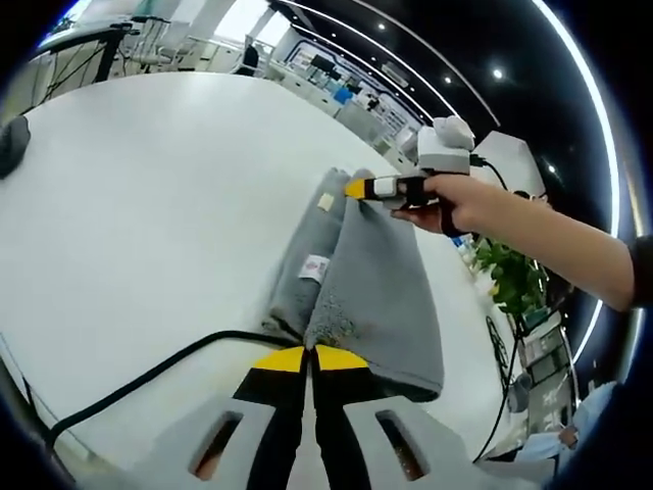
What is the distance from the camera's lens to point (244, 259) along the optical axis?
0.155 meters

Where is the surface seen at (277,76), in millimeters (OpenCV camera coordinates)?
(-541, -2314, 2186)

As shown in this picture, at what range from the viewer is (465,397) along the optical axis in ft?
0.714

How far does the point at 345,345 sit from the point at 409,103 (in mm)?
6568

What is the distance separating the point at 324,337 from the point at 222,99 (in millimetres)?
449

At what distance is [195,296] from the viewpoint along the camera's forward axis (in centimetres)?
11.4

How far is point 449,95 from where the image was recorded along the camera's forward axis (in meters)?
3.288

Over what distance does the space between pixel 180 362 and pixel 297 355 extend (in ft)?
0.210

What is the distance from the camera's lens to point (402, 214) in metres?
0.269

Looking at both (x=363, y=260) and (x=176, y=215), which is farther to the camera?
(x=363, y=260)

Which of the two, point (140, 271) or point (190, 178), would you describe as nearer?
point (140, 271)

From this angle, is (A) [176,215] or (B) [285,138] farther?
(B) [285,138]

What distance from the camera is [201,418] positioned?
45 mm

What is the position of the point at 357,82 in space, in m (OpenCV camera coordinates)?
(1.114, -4.616, 4.625)

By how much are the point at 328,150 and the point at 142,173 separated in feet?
1.350

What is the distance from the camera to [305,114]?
0.616 metres

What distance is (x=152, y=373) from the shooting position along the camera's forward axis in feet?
0.233

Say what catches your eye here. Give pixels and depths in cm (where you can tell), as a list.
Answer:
- smooth white bench (153, 204): 12.7 cm
- black cable (153, 370)
- grey terry towel (375, 278): 18.7 cm
